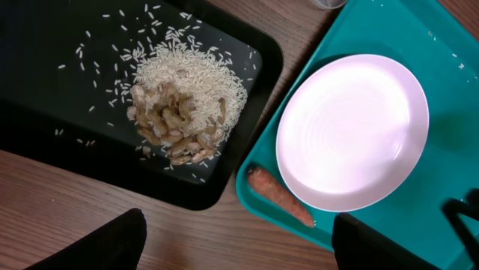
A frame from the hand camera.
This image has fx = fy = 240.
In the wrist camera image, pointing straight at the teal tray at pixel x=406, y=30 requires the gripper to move up.
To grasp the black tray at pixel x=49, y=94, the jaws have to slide left.
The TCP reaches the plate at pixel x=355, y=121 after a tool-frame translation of 13.6 cm right, 3.8 cm down and 19.4 cm forward.
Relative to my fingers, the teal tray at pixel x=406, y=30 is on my right.
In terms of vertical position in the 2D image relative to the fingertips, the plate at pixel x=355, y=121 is further up.
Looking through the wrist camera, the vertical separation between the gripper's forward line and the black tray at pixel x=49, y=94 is 0.5 cm up.
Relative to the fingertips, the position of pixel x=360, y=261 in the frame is lower.
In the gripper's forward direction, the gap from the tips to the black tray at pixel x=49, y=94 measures 15.7 cm.
